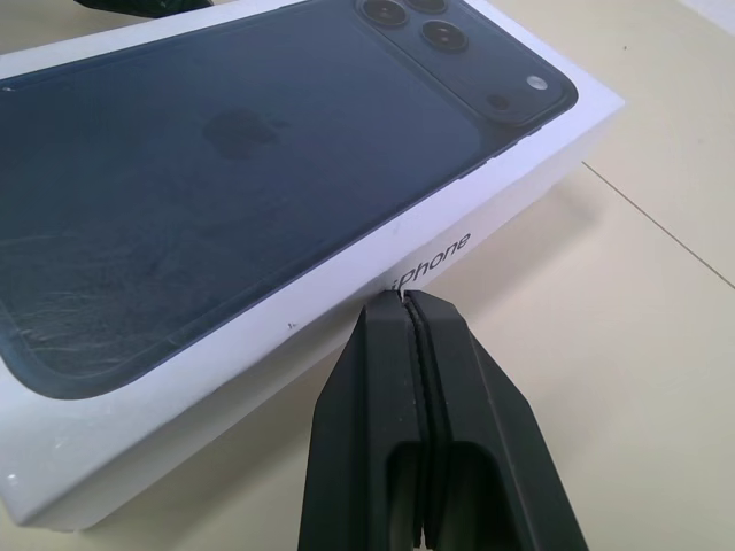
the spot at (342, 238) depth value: 9.4cm
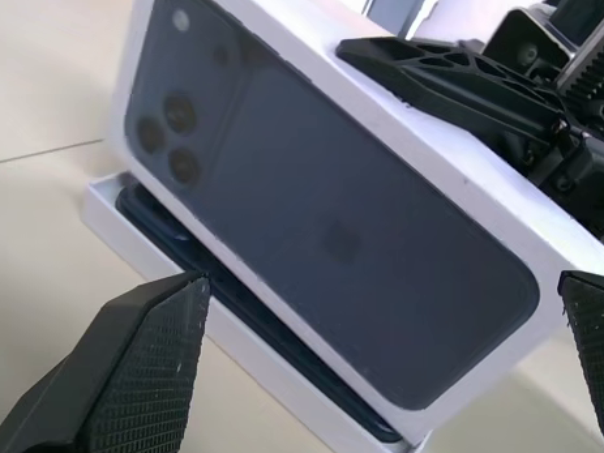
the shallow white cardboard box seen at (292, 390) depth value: 19.3cm
